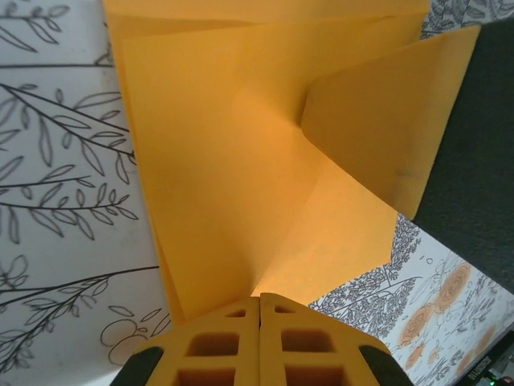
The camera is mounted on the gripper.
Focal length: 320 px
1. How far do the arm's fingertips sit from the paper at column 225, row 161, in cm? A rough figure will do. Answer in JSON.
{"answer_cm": 5}
